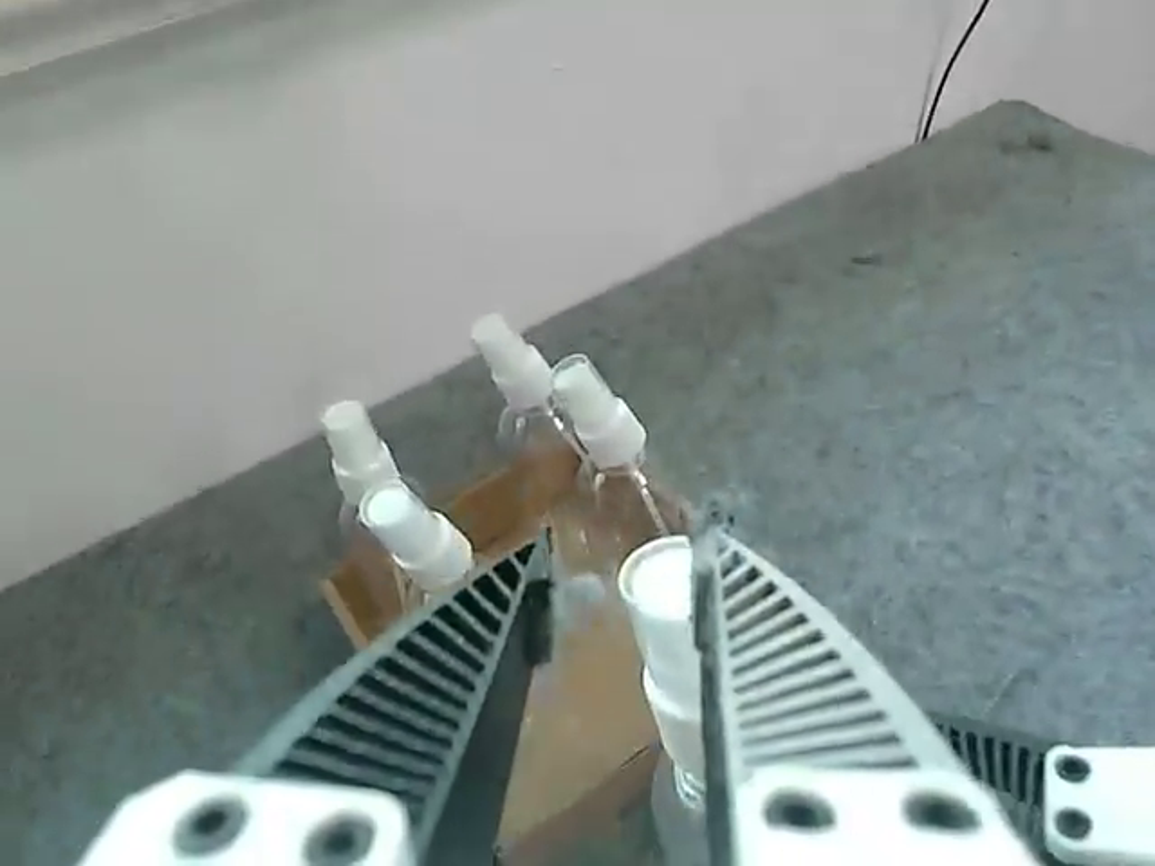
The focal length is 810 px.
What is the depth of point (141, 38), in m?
0.35
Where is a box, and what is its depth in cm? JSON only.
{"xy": [583, 762], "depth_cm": 33.3}
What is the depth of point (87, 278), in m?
0.39
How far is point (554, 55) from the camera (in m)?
0.46
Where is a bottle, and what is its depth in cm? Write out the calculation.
Pixel: (430, 551)
Edge pixels: (391, 553), (443, 514)
Apparent span = √((443 − 391)² + (553 − 514)²) = 65 px
True span ≈ 2.1 cm
Distance from the camera = focal length × true span / apparent span = 810 × 2.1 / 65 = 26.2 cm
